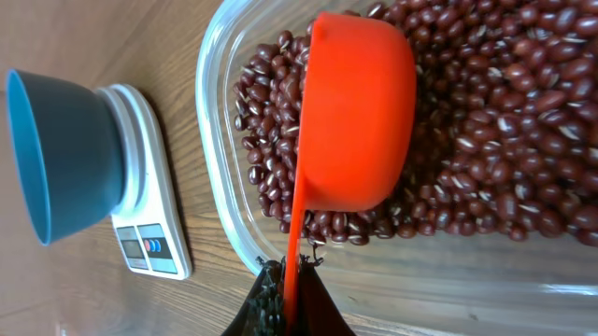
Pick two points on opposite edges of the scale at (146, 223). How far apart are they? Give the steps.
Actual size ≈ 21.5 cm
Opposite edges: (114, 84), (159, 277)
Size in pixels = √((159 − 114)² + (277 − 84)²) = 198 px
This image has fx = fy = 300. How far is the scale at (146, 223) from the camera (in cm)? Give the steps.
Depth = focal length × actual size ÷ size in pixels = 300 × 21.5 ÷ 198 = 32.6 cm
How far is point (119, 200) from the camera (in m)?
0.303
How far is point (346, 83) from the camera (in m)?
0.085
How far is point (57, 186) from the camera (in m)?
0.237
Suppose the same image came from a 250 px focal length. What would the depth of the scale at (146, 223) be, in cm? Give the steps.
Depth = focal length × actual size ÷ size in pixels = 250 × 21.5 ÷ 198 = 27.1 cm
